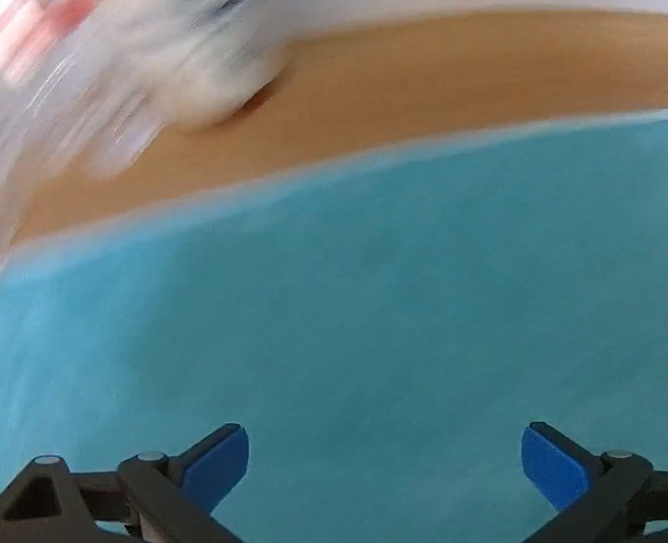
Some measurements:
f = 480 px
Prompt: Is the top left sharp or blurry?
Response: Blurry

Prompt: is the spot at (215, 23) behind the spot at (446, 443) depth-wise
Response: yes

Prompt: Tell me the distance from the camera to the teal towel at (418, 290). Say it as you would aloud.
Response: twenty-two centimetres

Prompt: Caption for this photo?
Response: Open gripper above teal cloth

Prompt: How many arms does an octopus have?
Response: Eight

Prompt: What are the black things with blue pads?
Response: Gripper fingers

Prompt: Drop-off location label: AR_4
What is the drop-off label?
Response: AR_4

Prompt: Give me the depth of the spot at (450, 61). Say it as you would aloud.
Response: thirty centimetres

